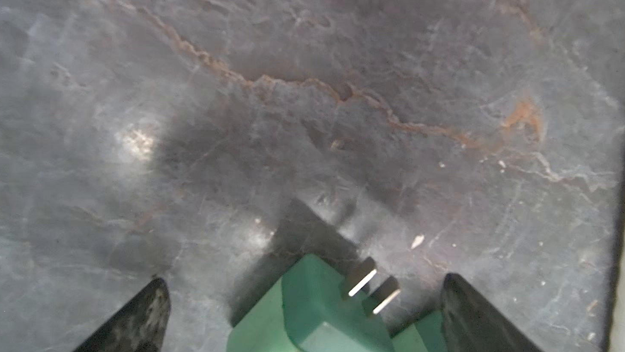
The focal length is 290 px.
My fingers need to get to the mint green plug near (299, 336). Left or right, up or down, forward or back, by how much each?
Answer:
The move is 0.0 centimetres to the right, 0.1 centimetres down and 0.9 centimetres back.
